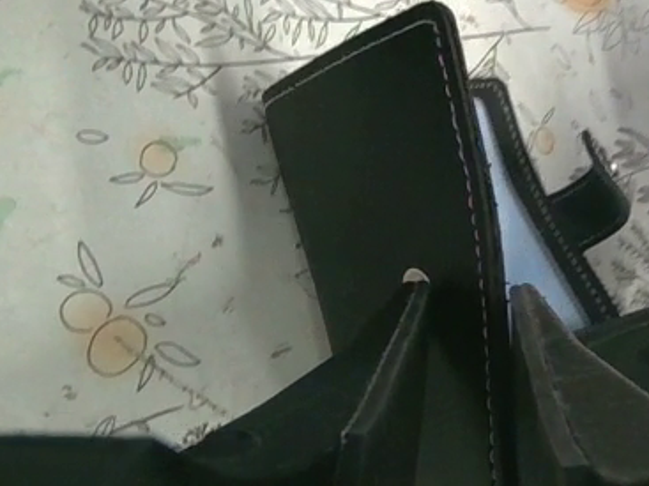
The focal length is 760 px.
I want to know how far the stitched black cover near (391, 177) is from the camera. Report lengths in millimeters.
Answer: 149
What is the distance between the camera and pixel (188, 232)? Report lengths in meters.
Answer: 0.185
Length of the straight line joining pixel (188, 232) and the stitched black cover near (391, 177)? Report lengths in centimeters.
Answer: 5.7
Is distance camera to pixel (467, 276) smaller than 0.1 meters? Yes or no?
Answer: No
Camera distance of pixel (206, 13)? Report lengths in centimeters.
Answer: 19.0
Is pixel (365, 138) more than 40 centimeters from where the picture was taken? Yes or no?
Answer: No
